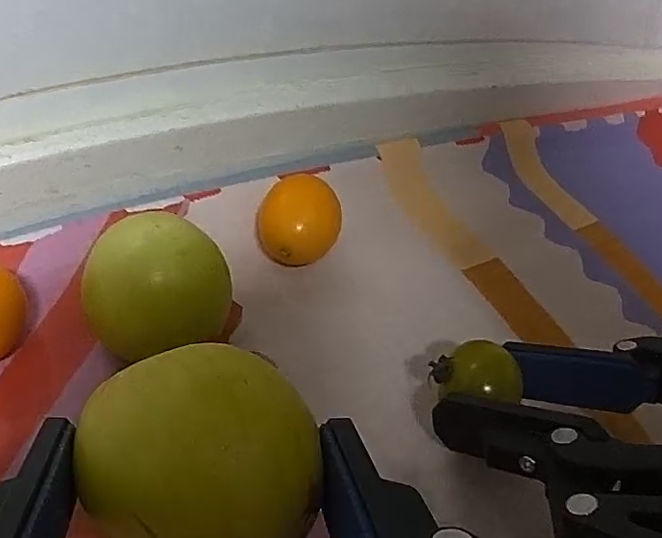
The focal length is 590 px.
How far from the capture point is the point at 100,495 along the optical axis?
94mm

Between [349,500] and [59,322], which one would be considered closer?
[349,500]

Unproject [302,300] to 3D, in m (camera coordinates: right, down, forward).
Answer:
(-0.011, 0.012, 0.223)

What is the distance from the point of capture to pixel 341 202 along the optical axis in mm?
262

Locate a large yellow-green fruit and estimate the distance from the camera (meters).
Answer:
[197, 462], 0.092 meters

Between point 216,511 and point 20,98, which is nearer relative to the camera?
point 216,511

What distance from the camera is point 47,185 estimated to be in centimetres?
20.4

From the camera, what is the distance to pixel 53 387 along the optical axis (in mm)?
174

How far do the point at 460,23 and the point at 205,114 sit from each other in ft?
0.48

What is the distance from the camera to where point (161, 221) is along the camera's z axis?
0.18 m

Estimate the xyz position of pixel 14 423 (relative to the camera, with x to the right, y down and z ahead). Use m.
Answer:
(-0.098, 0.049, 0.161)

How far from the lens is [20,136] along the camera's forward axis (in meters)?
0.20

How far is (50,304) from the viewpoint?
0.640 feet

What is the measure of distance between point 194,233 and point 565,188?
0.23 meters

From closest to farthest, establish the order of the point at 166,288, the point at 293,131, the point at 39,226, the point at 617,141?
the point at 166,288 < the point at 39,226 < the point at 293,131 < the point at 617,141

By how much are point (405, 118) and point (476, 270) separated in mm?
84

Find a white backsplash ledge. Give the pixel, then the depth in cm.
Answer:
[60, 129], 20.4 cm

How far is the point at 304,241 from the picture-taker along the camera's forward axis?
0.22 meters
